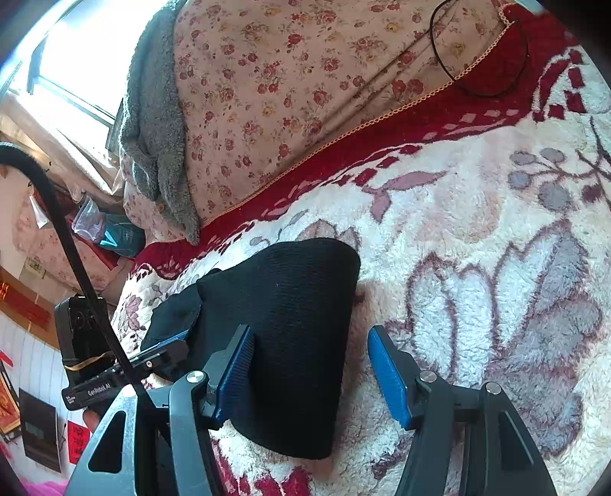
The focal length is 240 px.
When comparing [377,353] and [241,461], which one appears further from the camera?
[241,461]

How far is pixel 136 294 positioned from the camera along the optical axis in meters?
0.619

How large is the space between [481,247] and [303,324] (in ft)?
0.369

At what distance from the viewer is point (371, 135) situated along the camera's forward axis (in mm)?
282

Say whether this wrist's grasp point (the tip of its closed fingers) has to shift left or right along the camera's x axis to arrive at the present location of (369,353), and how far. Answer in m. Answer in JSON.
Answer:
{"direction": "right", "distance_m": 0.031}

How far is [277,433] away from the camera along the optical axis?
104 millimetres

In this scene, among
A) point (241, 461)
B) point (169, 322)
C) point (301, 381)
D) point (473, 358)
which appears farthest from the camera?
point (169, 322)

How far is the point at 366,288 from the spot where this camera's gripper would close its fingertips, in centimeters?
4.8

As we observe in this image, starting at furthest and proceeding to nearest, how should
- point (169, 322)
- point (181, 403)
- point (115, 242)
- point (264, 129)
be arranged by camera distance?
1. point (115, 242)
2. point (264, 129)
3. point (169, 322)
4. point (181, 403)

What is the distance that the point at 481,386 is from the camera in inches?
2.93

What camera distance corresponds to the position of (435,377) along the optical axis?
7.0cm

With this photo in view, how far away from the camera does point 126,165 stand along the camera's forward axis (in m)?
0.603

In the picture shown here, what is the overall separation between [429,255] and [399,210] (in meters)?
0.053

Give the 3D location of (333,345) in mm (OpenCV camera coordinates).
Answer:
(14, 39, 119)

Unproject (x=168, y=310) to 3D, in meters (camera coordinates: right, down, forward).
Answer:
(-0.238, 0.068, 0.348)

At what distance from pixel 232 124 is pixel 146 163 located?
12.13 inches

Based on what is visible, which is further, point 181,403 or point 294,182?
point 294,182

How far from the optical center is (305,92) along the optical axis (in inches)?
11.73

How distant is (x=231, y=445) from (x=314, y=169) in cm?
36.5

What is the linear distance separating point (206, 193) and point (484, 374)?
60.4 centimetres

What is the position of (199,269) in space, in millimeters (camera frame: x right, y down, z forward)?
(-221, -1, 447)

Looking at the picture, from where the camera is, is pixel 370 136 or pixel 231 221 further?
pixel 231 221

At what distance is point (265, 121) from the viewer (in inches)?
14.08

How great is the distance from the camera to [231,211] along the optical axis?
0.512 meters

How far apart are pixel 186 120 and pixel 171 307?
1.464ft

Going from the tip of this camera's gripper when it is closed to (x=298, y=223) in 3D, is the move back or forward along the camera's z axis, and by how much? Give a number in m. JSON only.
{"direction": "forward", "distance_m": 0.116}

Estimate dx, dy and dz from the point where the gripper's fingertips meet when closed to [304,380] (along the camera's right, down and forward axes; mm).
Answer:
(-2, 19, -20)
